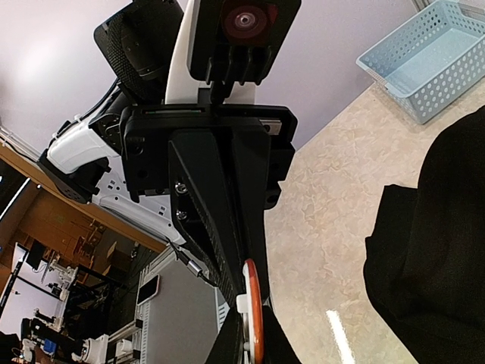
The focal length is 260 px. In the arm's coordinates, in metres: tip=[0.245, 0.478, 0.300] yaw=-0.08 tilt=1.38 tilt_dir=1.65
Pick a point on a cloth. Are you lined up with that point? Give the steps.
Cloth: at (425, 265)
Spot straight below the gripper: (397, 358)
Error right in the picture ≈ 0.074 m
Error up in the picture ≈ 0.075 m
Picture right, in the arm's axes = (cos(yaw), sin(yaw)) = (cos(-0.08), sin(-0.08)) = (0.997, -0.080)
Picture up, in the arm's axes = (-sin(yaw), cos(yaw)) = (0.080, 0.997)
Move = error right * picture right + error up * picture up = 0.074 * (0.997, -0.080) + 0.075 * (0.080, 0.997) = (0.080, 0.069) m
New position = tip + move = (0.245, 0.478) + (0.080, 0.069) = (0.325, 0.547) m
Distance to move = sqrt(0.080^2 + 0.069^2) = 0.106 m
Lined up (within 0.02 m)? 0.106 >= 0.02, so no
